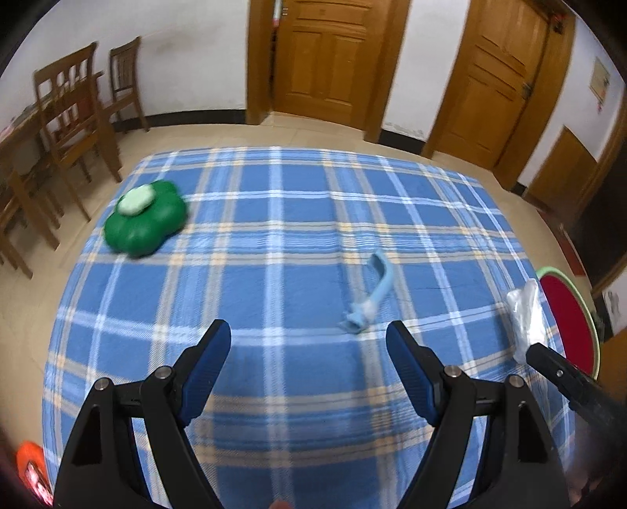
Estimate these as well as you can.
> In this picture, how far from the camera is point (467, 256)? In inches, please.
8.7
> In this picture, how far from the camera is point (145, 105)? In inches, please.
54.7
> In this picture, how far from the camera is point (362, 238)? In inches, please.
8.6
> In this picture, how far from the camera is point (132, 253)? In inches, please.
6.8
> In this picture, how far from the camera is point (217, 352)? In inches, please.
3.7
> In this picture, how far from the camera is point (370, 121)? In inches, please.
57.3
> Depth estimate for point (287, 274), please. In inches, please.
7.4
